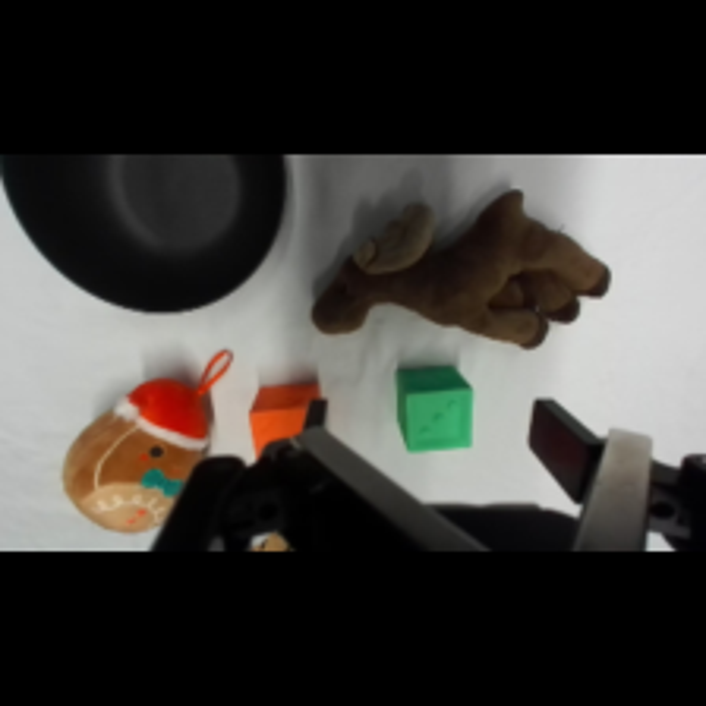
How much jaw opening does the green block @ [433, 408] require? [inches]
2.4 in
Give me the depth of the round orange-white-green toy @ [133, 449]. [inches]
11.3 in
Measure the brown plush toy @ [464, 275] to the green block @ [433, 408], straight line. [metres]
0.110 m
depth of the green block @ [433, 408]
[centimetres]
31.7 cm
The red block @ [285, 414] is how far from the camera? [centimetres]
30.9 cm
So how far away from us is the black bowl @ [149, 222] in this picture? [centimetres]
30.0 cm
